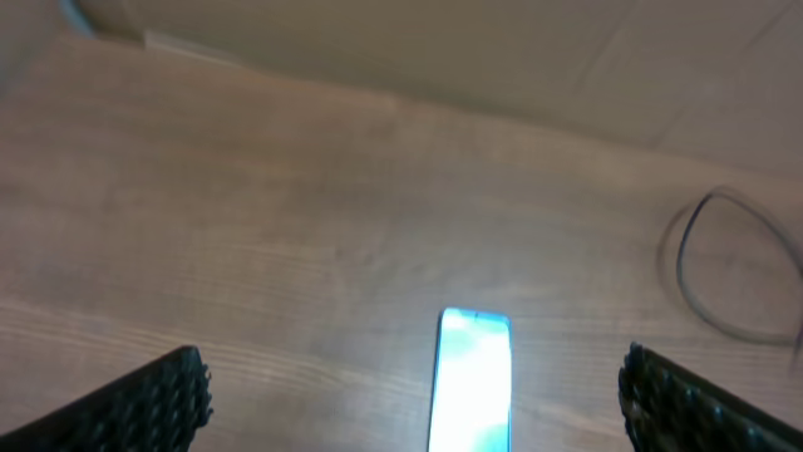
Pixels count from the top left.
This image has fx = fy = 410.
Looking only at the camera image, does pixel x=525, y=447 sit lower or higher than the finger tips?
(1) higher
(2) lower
2
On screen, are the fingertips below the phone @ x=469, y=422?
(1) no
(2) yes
1
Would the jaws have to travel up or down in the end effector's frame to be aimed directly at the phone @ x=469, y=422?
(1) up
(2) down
2
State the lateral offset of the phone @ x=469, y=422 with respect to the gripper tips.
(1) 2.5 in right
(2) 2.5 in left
1
